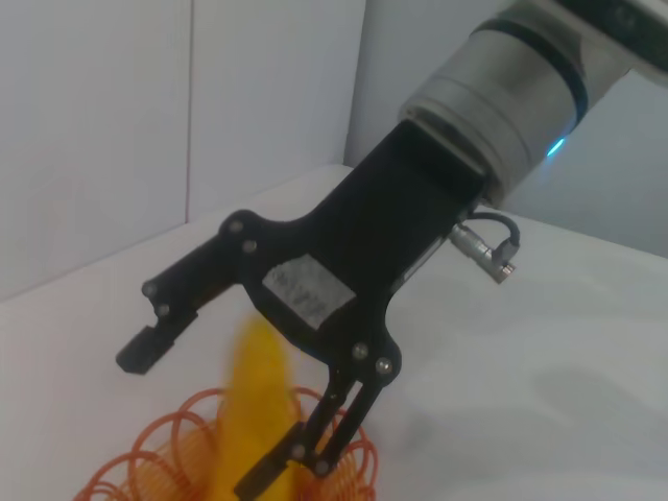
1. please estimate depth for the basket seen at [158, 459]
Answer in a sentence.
Measured from the camera, the basket seen at [158, 459] is 33.3 centimetres away.
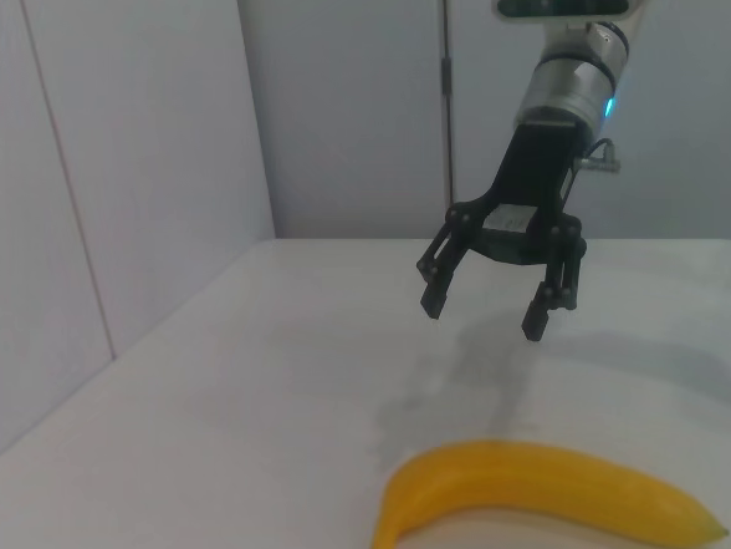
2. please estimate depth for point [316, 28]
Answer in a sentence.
Measured from the camera, point [316, 28] is 91.1 centimetres away.
